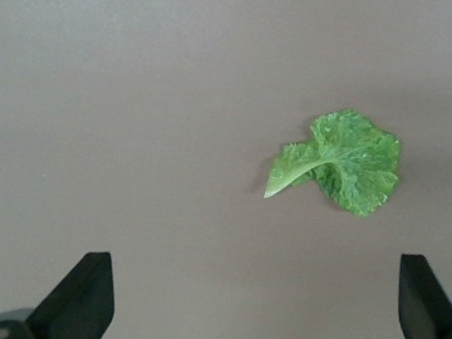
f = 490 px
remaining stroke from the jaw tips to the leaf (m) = 0.420
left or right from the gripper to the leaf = right
